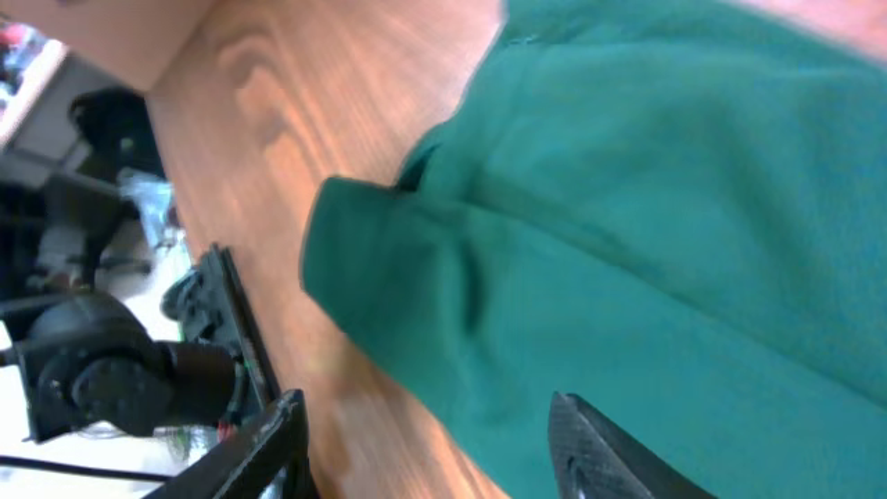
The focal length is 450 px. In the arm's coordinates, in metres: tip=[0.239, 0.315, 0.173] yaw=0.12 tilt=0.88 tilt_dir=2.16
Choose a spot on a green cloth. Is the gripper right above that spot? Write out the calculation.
Green cloth: at (617, 250)
Spot straight below the gripper: (595, 408)
Gap right in the picture ≈ 0.021 m
Gap up in the picture ≈ 0.085 m
Picture right, in the arm's axes = (cos(yaw), sin(yaw)) = (cos(0.12), sin(0.12)) = (0.993, 0.120)
Picture up, in the arm's axes = (-sin(yaw), cos(yaw)) = (-0.120, 0.993)
Move = gap right × picture right + gap up × picture up = 0.021 × (0.993, 0.120) + 0.085 × (-0.120, 0.993) = (0.011, 0.087) m
Goal = tip + move = (0.239, 0.315) + (0.011, 0.087) = (0.250, 0.402) m
Length of the move = √(0.011² + 0.087²) = 0.088 m
Lined up (within 0.02 m)? 0.088 ≥ 0.02, so no
